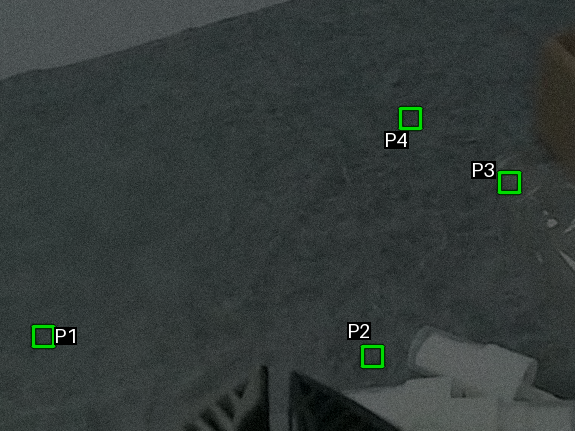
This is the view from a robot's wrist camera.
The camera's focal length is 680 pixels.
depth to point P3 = 0.347m.
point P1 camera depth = 0.338m.
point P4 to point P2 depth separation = 0.111m.
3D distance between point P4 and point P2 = 0.165m.
